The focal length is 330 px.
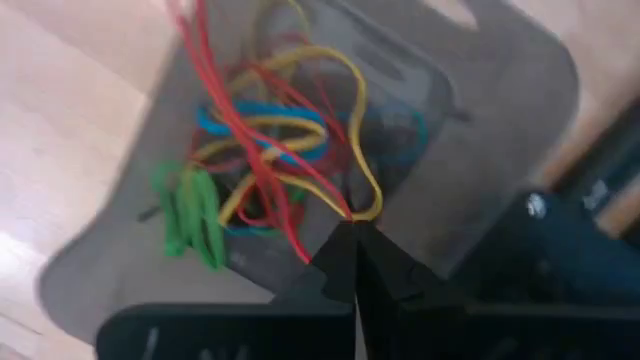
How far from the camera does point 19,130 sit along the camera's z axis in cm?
20.1

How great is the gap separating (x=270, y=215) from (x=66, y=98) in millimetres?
144

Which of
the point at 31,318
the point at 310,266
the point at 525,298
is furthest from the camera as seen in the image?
the point at 31,318

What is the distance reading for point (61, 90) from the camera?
192 millimetres

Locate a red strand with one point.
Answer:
[285,220]

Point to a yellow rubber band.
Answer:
[377, 196]

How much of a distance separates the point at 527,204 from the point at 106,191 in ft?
0.825

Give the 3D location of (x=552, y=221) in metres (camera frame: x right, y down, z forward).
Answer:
(0.124, 0.023, 0.170)

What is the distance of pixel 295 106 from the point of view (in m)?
0.180

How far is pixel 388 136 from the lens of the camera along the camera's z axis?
184 mm

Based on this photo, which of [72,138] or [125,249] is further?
[72,138]

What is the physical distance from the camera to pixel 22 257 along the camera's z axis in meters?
0.227

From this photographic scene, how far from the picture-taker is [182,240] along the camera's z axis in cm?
19.9

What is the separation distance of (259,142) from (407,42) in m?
0.094

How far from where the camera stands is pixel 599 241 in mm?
171

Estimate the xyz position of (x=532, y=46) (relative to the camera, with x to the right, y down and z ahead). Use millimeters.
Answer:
(111, -68, 166)

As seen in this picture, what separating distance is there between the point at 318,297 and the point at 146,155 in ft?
0.595

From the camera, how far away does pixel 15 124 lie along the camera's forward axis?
0.200m
